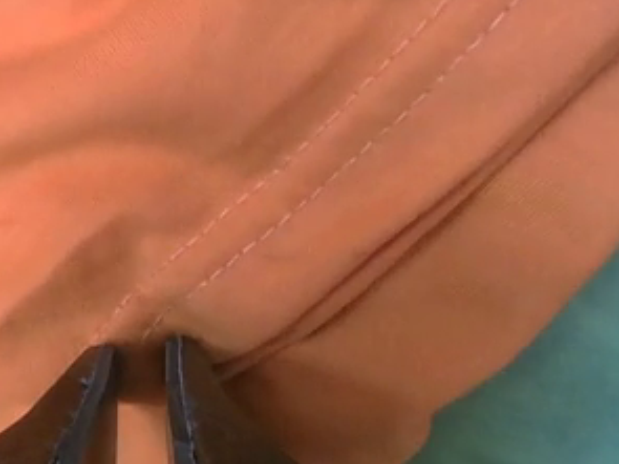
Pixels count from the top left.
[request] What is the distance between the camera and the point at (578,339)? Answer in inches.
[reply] 5.2
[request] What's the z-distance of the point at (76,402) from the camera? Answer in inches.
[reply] 4.2
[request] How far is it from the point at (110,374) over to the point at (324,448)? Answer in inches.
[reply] 1.6
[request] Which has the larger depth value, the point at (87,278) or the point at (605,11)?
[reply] point at (87,278)
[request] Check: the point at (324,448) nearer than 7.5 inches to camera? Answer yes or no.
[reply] yes
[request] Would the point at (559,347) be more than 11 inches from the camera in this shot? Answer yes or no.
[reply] no
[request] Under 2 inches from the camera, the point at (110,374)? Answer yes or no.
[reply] no
